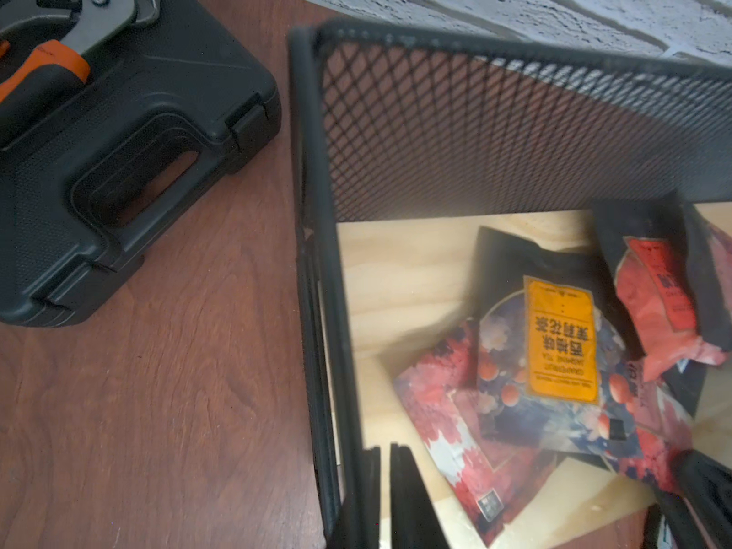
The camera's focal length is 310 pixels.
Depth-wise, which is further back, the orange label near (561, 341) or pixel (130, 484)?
Pixel (130, 484)
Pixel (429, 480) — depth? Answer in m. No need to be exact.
Around 0.14 m
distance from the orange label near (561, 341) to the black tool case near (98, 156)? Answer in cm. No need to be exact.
Around 30 cm
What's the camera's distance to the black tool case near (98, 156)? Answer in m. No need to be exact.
Around 0.22 m
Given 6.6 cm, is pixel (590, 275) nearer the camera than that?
No
